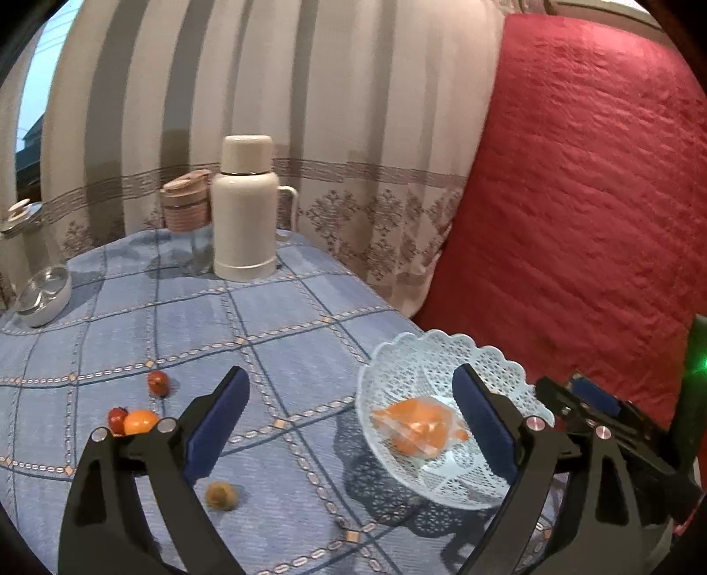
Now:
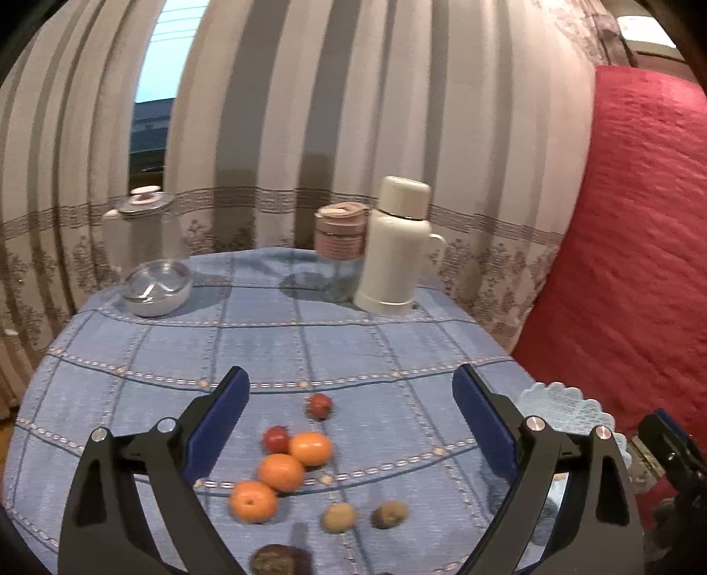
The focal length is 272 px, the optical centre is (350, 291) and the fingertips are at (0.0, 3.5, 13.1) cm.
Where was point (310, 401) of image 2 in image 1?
[148, 380]
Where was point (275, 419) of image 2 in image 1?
[122, 402]
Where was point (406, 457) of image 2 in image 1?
[242, 431]
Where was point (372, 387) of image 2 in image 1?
[213, 358]
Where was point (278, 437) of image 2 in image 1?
[117, 418]
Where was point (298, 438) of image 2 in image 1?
[132, 416]
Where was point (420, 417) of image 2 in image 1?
[261, 386]
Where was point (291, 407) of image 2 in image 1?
[137, 388]
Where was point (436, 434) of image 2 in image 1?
[279, 404]
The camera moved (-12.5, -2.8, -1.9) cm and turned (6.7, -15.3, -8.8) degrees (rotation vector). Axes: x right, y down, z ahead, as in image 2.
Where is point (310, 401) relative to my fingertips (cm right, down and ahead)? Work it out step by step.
Match in image 1: (148, 380)
Lens distortion: too large to triangulate
Estimated depth: about 28.3 cm
Right of the camera: about -4.4 cm
Down from the camera: about 12.3 cm
Offset = (right, down, depth) - fingertips = (-4.4, 12.3, 28.3) - (0.0, 3.5, 13.1) = (-4.4, 8.8, 15.2) cm
Would closing now pinch that exact spot? no
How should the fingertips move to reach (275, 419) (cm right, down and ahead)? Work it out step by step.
Match in image 1: (122, 402)
Lens distortion: too large to triangulate
Estimated depth: about 26.8 cm
Right of the camera: about -8.3 cm
Down from the camera: about 14.2 cm
Offset = (right, down, depth) - fingertips = (-8.3, 14.2, 26.8) - (0.0, 3.5, 13.1) = (-8.3, 10.7, 13.7) cm
Would closing now pinch that exact spot? no
